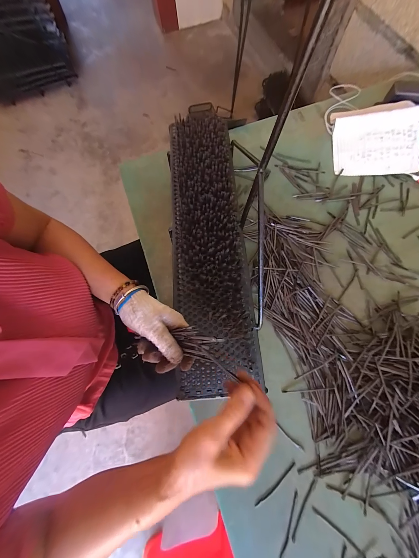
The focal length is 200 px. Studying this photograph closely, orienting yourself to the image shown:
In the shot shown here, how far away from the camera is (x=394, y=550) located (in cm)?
34.0

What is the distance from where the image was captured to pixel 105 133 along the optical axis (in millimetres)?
1422

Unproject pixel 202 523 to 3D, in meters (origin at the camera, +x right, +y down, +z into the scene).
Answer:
(-0.028, 0.950, 0.829)

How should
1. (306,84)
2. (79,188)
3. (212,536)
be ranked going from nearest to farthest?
(212,536) < (306,84) < (79,188)

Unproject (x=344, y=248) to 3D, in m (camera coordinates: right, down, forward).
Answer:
(0.321, -0.076, 0.482)

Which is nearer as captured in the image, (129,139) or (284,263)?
(284,263)

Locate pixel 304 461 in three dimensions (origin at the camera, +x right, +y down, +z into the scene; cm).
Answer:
(16.9, 32.2, 37.2)

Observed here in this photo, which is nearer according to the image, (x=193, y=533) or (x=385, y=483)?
(x=385, y=483)

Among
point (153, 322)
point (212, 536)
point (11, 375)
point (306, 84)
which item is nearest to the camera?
point (11, 375)

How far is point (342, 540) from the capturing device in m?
0.345

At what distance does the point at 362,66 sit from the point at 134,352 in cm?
144.4

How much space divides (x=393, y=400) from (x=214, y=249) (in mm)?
425

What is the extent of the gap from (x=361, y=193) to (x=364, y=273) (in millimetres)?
222

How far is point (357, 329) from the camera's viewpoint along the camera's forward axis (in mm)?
428

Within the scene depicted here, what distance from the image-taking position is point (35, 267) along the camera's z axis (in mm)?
269

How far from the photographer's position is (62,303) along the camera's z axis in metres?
0.289

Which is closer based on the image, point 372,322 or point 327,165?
point 372,322

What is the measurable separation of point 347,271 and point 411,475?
36.9 centimetres

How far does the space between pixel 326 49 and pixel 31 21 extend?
6.915ft

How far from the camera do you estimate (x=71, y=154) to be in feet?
4.631

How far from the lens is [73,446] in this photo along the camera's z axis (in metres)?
0.923

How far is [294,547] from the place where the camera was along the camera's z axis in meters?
0.344

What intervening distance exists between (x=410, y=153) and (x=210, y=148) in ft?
1.710
